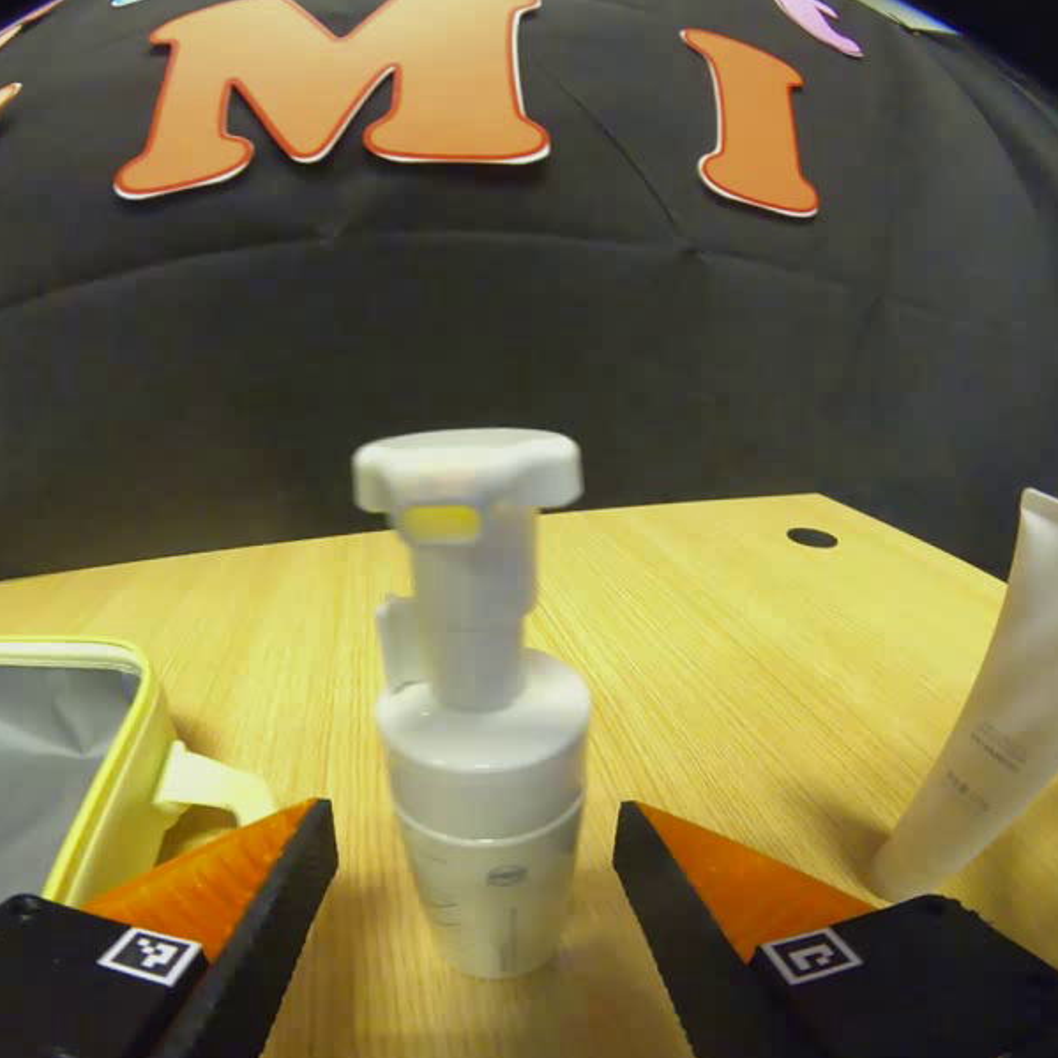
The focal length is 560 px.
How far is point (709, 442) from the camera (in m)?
0.552
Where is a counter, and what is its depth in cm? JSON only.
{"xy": [721, 665], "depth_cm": 32.8}
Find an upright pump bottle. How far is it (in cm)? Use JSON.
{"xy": [484, 769], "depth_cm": 9.8}
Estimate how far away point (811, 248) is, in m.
0.429
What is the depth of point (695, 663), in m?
0.331
